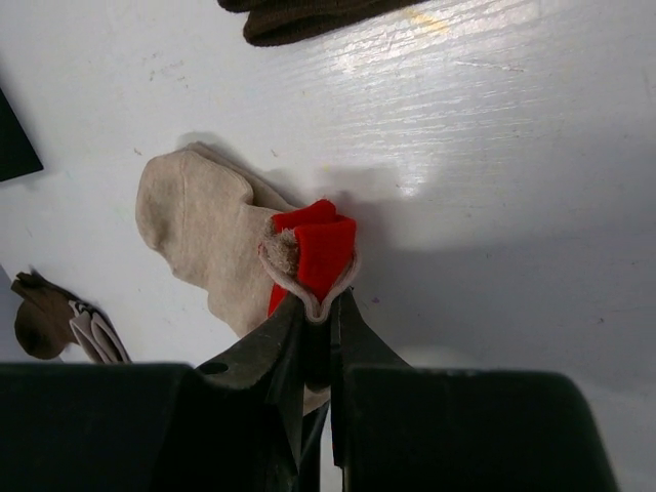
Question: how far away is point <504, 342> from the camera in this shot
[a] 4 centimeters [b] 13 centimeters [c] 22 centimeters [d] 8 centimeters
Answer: [b] 13 centimeters

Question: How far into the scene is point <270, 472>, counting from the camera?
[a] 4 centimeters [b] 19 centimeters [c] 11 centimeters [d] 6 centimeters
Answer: [d] 6 centimeters

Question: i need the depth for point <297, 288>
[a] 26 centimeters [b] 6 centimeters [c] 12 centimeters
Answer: [c] 12 centimeters

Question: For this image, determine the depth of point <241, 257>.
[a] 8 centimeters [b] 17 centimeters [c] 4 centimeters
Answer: [b] 17 centimeters

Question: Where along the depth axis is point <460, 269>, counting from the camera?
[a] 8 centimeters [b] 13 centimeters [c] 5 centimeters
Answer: [b] 13 centimeters

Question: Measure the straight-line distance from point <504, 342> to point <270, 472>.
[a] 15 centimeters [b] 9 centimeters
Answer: [b] 9 centimeters

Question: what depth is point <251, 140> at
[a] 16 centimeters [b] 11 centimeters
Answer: [a] 16 centimeters

